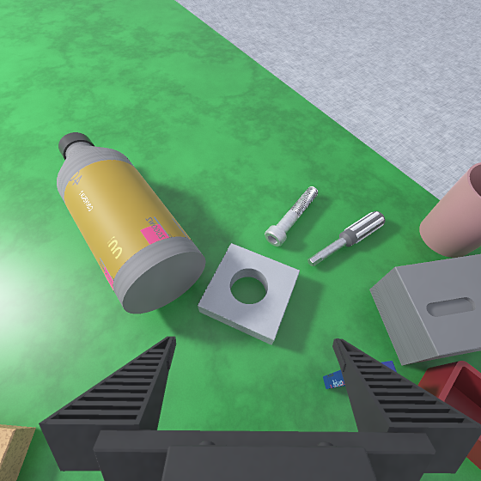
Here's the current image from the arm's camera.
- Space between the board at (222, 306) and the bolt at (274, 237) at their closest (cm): 2.1 cm
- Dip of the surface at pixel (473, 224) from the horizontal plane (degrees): 88°
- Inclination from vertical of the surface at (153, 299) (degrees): 0°
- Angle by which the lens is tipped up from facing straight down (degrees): 31°
